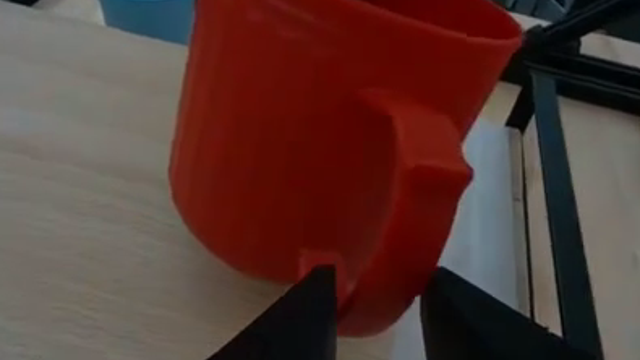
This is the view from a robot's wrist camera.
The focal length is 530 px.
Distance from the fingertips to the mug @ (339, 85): 4.6 cm.
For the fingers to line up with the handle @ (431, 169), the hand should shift 0.6 cm right.
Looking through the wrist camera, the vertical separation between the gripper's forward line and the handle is 2.9 cm up.
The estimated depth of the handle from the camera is 9.5 cm.
